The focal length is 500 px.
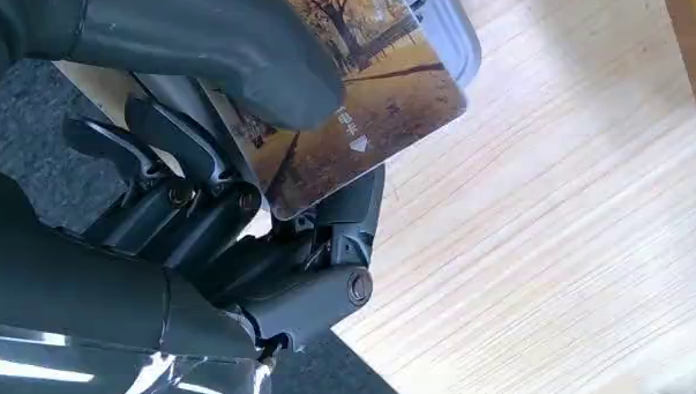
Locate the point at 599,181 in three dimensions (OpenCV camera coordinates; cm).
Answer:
(11.2, -0.7, 22.7)

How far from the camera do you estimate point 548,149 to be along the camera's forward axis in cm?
21.1

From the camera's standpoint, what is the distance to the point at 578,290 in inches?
10.28

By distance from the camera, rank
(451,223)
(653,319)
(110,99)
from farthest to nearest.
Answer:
1. (653,319)
2. (451,223)
3. (110,99)

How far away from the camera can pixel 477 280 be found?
0.240 meters

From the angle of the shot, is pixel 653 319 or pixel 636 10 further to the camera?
pixel 653 319

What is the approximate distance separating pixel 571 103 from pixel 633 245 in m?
0.095

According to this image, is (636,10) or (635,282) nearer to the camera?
(636,10)

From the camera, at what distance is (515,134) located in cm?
20.3

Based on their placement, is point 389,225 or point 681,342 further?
point 681,342

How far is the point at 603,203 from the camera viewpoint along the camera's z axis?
9.19 inches

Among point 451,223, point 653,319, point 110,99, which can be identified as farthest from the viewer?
point 653,319

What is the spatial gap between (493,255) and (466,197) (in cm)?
3.8

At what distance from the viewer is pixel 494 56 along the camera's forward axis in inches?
7.25

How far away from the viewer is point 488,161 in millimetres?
206

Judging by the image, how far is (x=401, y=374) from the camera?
0.264 meters

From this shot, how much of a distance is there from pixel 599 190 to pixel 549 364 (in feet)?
0.374

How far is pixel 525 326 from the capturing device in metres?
0.267

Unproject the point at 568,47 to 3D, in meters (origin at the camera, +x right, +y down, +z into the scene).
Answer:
(0.083, -0.057, 0.189)

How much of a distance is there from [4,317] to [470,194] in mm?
176

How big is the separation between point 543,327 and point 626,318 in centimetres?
5.2

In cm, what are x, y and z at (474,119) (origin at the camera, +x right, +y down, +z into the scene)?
(4.9, -3.0, 19.5)

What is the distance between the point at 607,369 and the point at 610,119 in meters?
0.168
